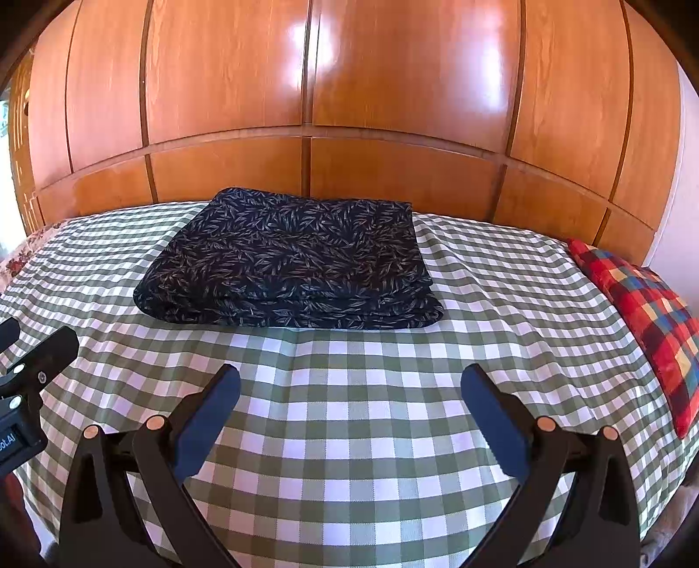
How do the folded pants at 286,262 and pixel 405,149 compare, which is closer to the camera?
folded pants at 286,262
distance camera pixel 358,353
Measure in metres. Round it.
0.22
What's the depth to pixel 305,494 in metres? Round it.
0.13
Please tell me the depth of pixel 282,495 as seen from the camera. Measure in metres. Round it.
0.13
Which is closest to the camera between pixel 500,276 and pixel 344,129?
pixel 500,276
